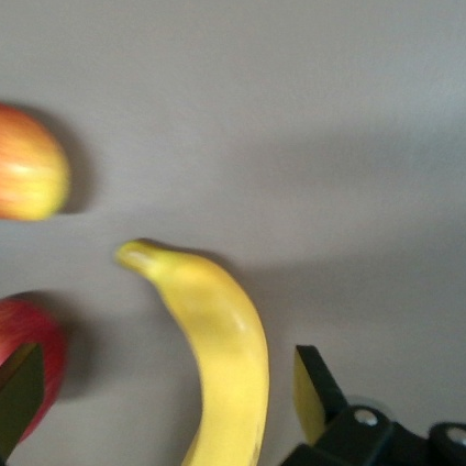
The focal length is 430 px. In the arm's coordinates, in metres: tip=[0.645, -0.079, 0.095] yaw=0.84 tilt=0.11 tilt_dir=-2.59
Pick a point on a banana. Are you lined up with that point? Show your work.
Banana: at (217, 317)
Where the gripper would land: (186, 322)
Error right in the picture ≈ 0.016 m
Error up in the picture ≈ 0.003 m
Picture right, in the arm's axes = (cos(yaw), sin(yaw)) = (cos(0.84), sin(0.84)) = (0.667, 0.745)
Picture up, in the arm's axes = (-sin(yaw), cos(yaw)) = (-0.745, 0.667)
Move = error right × picture right + error up × picture up = 0.016 × (0.667, 0.745) + 0.003 × (-0.745, 0.667) = (0.008, 0.014) m
New position = tip + move = (0.645, -0.079) + (0.008, 0.014) = (0.653, -0.065) m
Length of the move = √(0.008² + 0.014²) = 0.016 m
Lined up (within 0.02 m)? 0.016 < 0.02, so yes
